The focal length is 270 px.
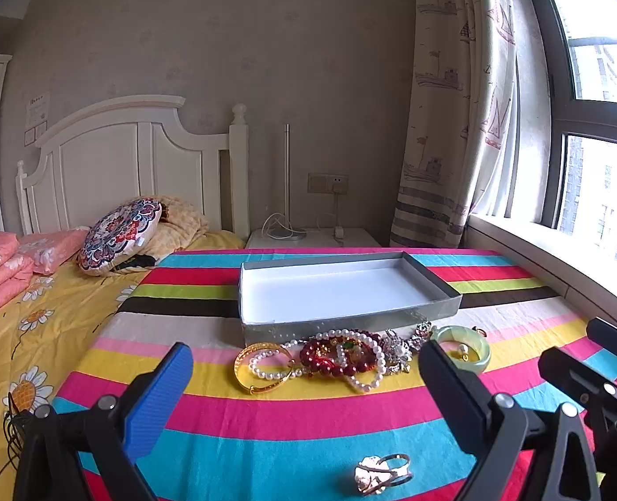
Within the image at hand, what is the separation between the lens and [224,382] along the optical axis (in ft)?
0.762

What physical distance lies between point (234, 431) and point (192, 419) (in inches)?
1.60

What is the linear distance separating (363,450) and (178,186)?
1.197 m

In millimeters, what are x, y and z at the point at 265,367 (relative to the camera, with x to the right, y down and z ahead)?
(-43, 118, 254)

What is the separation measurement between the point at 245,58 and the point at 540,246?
1.270 meters

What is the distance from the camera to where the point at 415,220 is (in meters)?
0.925

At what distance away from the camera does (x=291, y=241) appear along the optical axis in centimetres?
105.3

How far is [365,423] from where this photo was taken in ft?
0.633

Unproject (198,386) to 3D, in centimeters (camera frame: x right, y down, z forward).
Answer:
(-10.6, 13.0, 22.3)

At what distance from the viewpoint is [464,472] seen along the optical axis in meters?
0.131

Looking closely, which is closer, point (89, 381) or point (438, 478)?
point (438, 478)

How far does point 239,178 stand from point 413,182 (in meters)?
0.695

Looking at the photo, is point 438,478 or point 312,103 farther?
point 312,103

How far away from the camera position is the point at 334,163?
1.156m

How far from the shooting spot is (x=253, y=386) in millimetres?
223

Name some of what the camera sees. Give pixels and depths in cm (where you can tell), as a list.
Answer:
- patterned cushion (119, 236): 72.1 cm
- pearl strand (262, 366)
- grey tray (434, 307): 32.3 cm
- striped cloth (262, 468): 15.1 cm

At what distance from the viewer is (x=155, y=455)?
144 millimetres

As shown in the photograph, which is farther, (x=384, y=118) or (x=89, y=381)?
(x=384, y=118)
